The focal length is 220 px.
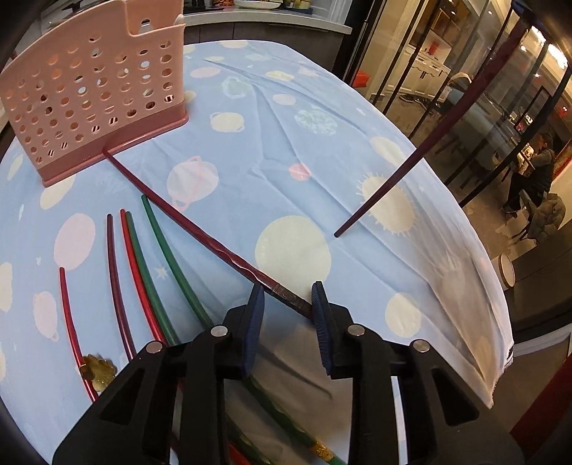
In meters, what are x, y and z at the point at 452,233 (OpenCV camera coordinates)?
(0.182, 0.002, 0.191)

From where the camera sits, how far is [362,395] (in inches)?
1.79

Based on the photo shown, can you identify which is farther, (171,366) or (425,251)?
(425,251)

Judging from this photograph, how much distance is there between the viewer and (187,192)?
0.15 m

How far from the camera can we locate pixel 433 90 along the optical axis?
8.159 feet

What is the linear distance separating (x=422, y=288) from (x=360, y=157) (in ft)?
0.46

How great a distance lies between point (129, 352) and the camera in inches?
3.48

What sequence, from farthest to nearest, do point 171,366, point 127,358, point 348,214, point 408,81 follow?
1. point 408,81
2. point 348,214
3. point 127,358
4. point 171,366

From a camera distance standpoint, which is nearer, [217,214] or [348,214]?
[217,214]

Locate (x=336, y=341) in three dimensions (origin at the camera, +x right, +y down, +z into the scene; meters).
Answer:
(0.019, 0.040, 0.073)

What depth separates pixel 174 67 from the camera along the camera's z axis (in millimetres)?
130

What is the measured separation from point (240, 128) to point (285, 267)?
0.14 meters

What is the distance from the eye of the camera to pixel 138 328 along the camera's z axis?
0.10 m

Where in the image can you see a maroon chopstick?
[386,186]

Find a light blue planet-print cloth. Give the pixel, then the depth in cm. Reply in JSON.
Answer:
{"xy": [286, 143], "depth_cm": 19.2}

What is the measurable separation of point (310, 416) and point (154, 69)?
271mm

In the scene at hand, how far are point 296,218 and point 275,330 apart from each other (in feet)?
0.26

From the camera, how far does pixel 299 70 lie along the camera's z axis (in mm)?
302

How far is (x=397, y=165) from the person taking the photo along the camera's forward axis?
22.0 centimetres

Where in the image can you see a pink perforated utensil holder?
[97, 96]

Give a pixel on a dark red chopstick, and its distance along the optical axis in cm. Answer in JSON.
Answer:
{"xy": [197, 231], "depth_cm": 13.4}

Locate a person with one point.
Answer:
[536,168]
